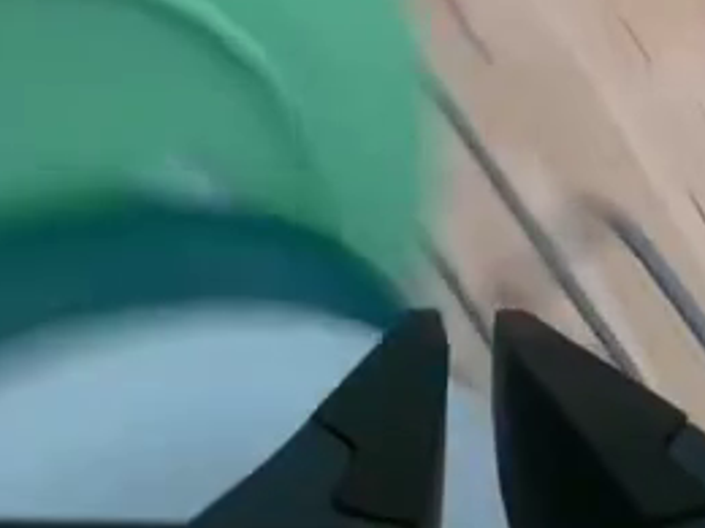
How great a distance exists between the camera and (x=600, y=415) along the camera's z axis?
0.246 feet

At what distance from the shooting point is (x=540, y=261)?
34.2 centimetres

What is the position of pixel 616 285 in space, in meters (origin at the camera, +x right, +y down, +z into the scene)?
(0.104, 0.008, 0.342)

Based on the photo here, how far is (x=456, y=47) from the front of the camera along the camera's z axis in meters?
0.374

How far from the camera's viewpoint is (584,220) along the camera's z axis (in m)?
0.350

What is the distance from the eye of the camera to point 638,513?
61mm

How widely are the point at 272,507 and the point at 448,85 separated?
32.4 centimetres

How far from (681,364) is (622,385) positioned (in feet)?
0.891

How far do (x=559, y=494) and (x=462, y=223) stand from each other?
0.270 meters

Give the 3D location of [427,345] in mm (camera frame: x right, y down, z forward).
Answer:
(8, 8, 92)

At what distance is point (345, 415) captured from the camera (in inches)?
2.96

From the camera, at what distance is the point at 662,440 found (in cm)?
7.1

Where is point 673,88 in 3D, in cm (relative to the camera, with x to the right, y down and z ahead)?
(14.3, -7.8, 37.7)

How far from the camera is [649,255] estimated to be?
0.348m

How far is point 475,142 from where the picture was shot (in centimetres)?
35.8
